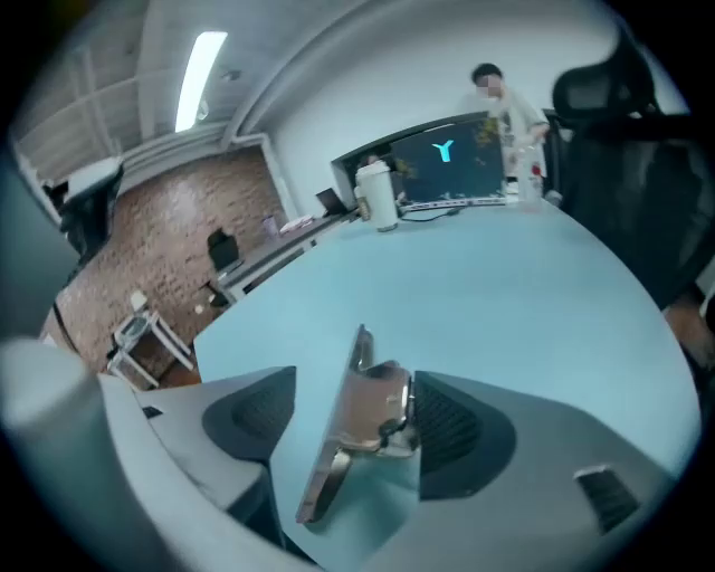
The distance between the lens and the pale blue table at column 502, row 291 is 16.6 centimetres.
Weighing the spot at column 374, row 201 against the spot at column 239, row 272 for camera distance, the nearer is the spot at column 374, row 201.
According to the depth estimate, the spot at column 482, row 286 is 18.5 centimetres from the camera.
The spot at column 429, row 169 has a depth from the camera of 46.6 centimetres.
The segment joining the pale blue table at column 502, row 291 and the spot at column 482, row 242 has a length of 13.8 centimetres.
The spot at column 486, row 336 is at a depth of 13.3 centimetres.
